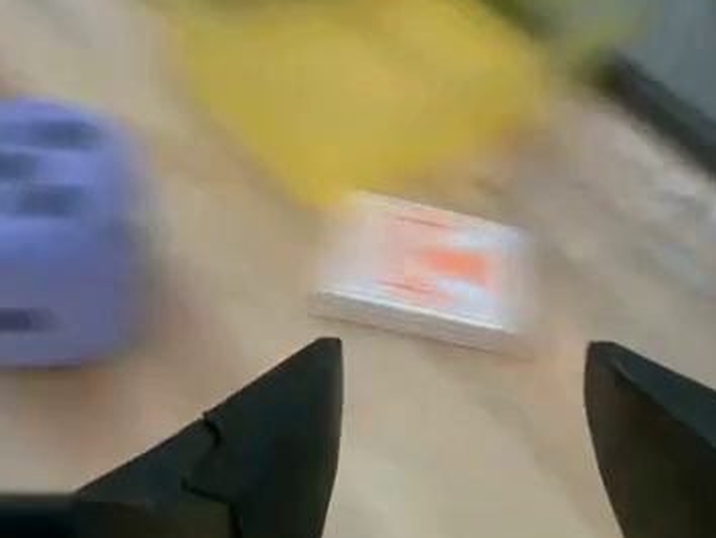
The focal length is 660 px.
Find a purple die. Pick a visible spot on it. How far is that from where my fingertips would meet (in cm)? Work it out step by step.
Where the fingertips would meet: pixel (469, 364), depth ≈ 10.9 cm
Purple die: pixel (3, 243), depth ≈ 21.5 cm
Forward = object depth - fingertip depth = 21.5 - 10.9 = 10.6 cm
Right of the fingertips ≈ -14.2 cm
Down from the fingertips ≈ -2.1 cm
Straight-line distance = √(forward² + right² + down²) = √(10.6² + (-14.2)² + (-2.1)²) = 17.8 cm
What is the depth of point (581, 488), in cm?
28.3
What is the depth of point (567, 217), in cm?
38.2
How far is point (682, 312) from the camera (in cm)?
35.5
